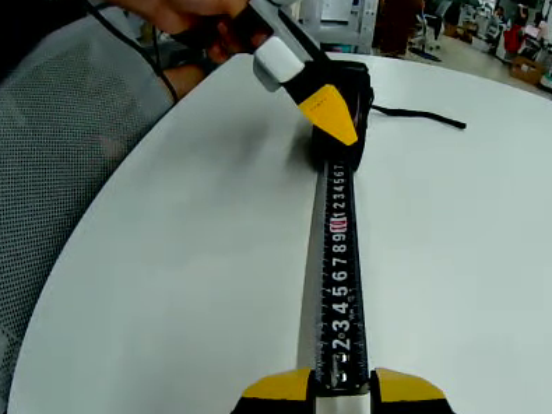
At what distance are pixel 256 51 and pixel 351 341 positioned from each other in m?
0.193

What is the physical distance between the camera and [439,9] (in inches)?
125.20

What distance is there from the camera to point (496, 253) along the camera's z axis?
17.1 cm

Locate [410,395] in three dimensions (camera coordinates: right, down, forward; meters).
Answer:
(0.038, 0.058, 0.070)

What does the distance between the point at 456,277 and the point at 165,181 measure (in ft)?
0.828

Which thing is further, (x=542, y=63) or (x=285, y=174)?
(x=542, y=63)

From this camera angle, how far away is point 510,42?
9.978ft

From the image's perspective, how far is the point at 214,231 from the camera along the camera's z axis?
0.212 m

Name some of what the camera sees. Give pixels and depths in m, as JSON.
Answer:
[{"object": "blade", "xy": [340, 291], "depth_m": 0.137}, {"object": "case", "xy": [350, 95], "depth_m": 0.214}]

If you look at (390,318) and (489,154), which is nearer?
(390,318)

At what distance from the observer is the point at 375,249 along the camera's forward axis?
0.612ft

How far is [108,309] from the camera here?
170mm

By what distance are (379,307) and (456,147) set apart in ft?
0.718

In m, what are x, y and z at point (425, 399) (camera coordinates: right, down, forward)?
(0.042, 0.058, 0.066)

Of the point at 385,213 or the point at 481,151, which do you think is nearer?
the point at 385,213

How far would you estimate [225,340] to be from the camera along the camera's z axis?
152 mm

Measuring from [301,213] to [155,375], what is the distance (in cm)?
14.8

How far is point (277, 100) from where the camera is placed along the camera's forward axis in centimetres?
37.1
